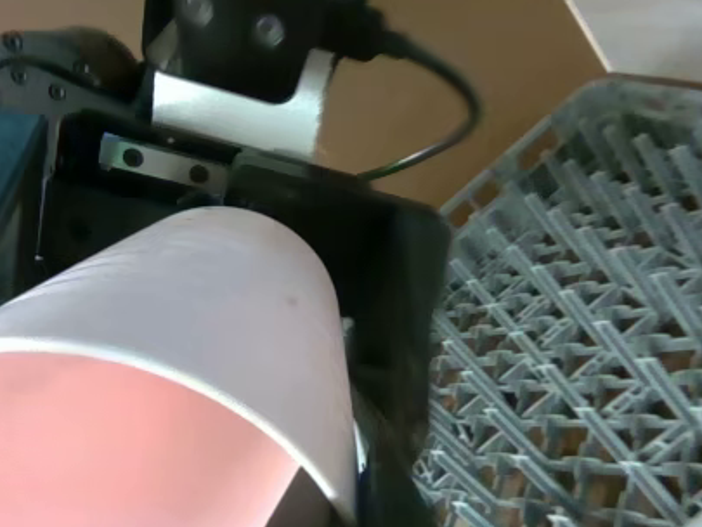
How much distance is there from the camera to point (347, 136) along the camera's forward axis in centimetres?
82.6

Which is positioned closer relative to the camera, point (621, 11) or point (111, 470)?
point (111, 470)

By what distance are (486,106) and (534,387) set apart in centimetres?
47.6

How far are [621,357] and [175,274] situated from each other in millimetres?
458

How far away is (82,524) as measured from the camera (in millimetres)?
103

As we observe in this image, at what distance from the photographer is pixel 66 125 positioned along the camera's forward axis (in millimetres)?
162

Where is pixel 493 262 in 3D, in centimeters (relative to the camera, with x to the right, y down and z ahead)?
(17.3, -0.1, 68.5)

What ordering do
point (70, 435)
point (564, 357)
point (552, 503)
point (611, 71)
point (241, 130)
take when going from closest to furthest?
1. point (70, 435)
2. point (241, 130)
3. point (552, 503)
4. point (564, 357)
5. point (611, 71)

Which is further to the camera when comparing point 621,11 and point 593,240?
point 621,11

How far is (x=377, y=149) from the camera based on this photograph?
839 millimetres

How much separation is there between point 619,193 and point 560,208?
7.4 centimetres

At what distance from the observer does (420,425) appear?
133 mm

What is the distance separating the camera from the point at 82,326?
0.228 feet

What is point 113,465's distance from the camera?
0.357ft

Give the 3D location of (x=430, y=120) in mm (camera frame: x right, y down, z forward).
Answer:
(119, -213, 835)

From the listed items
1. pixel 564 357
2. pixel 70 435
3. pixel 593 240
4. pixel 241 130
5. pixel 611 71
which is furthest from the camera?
pixel 611 71

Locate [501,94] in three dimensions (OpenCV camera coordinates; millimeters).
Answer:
(226, -253, 839)

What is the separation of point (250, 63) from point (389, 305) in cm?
7.9

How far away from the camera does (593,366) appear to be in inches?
19.39

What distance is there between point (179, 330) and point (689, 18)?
740mm

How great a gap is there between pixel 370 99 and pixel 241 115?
0.677m

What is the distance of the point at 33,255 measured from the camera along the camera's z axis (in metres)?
0.151

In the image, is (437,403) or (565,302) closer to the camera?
(565,302)
